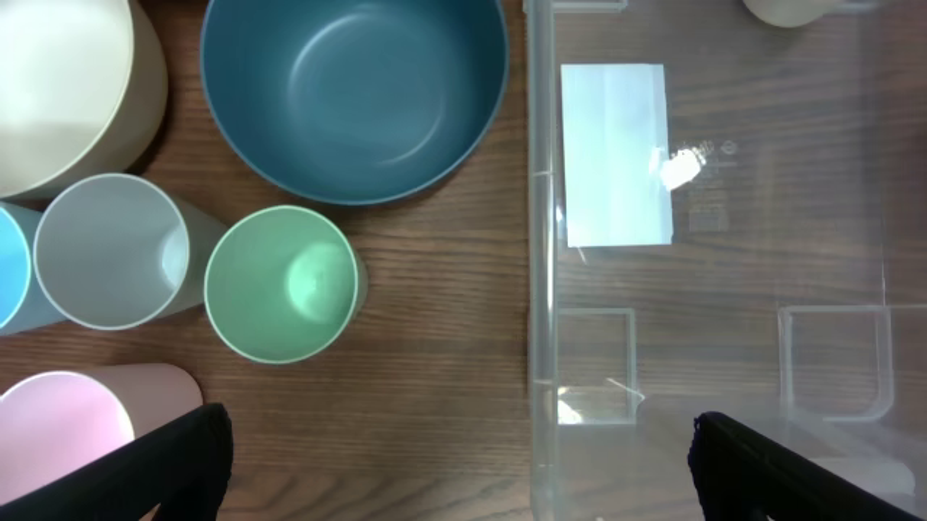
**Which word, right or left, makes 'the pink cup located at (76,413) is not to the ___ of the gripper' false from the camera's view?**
left

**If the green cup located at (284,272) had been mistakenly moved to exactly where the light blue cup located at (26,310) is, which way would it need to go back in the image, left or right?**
right

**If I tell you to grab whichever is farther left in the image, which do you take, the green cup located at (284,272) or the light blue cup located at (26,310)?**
the light blue cup

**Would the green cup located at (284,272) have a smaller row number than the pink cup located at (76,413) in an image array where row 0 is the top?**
yes

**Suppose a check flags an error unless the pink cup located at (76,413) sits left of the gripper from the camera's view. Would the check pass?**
yes

